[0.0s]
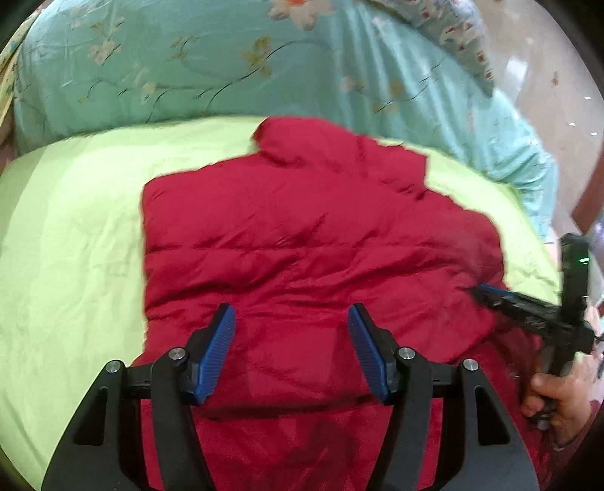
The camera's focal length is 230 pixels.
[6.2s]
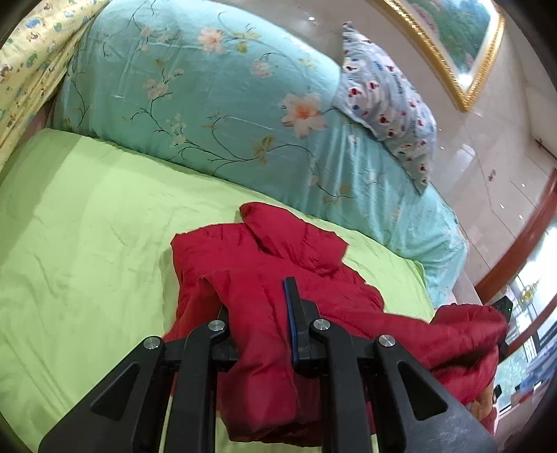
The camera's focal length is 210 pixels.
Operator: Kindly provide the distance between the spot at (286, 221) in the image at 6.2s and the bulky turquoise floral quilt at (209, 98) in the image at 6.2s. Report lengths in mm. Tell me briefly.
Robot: Somewhere around 282 mm.
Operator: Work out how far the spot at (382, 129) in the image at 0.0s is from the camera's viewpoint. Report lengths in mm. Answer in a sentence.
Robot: The spot at (382, 129) in the image at 0.0s sits about 378 mm away.
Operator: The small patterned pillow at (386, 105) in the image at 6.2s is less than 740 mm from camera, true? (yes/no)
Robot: Yes
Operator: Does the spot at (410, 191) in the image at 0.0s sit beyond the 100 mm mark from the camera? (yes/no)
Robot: Yes
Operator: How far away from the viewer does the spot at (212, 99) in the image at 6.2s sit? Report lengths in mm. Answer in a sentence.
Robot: I'd say 336 mm.
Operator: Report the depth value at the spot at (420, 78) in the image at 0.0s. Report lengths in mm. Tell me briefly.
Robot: Maybe 311 mm.
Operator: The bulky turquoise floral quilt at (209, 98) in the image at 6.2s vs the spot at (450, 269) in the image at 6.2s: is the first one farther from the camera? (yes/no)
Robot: No
